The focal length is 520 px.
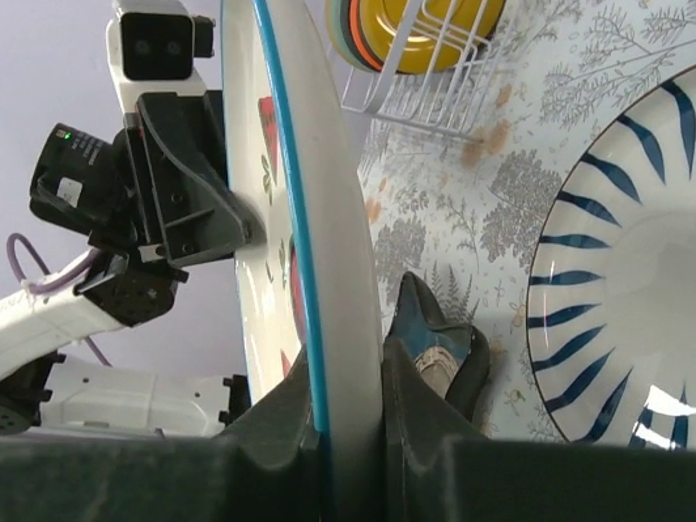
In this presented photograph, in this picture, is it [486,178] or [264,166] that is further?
[486,178]

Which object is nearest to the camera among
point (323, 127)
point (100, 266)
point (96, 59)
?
point (323, 127)

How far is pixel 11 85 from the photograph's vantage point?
30.11 inches

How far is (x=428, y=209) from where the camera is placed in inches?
21.29

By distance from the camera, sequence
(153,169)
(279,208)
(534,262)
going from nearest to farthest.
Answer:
1. (279,208)
2. (153,169)
3. (534,262)

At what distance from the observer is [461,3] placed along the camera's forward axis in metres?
0.48

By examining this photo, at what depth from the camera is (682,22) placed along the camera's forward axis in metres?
0.28

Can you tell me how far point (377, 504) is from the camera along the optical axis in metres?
0.09

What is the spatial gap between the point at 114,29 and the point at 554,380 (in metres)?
0.32

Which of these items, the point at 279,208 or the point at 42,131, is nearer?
the point at 279,208

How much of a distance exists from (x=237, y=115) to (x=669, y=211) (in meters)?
0.21

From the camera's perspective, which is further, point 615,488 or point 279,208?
point 279,208

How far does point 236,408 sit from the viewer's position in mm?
603

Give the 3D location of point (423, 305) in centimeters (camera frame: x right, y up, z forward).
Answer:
(6.3, -3.7, 42.5)

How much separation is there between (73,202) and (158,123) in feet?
0.37

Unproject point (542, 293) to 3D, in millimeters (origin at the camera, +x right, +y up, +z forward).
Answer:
(121, -20, 316)

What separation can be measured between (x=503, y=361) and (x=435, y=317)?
0.07m

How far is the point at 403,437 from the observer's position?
75mm

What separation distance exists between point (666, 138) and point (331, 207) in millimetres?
243

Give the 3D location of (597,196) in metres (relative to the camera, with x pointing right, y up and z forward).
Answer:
(0.144, 0.037, 0.294)

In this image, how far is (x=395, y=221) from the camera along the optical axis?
62.5cm

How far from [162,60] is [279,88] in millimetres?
261

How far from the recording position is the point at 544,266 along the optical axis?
0.32m
